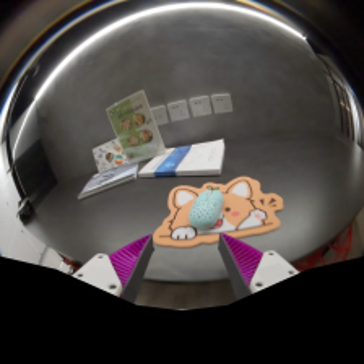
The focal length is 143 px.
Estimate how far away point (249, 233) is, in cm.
22.6
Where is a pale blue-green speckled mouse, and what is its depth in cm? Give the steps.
Location: (205, 208)
Endpoints: (196, 200), (217, 221)
Apparent size = √((217 - 196)² + (221 - 200)²) = 30 px
Physical size ≈ 5.8 cm
Depth = focal length × physical size / apparent size = 143 × 5.8 / 30 = 27.6 cm
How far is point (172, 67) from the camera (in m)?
0.491
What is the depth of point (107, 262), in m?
0.083
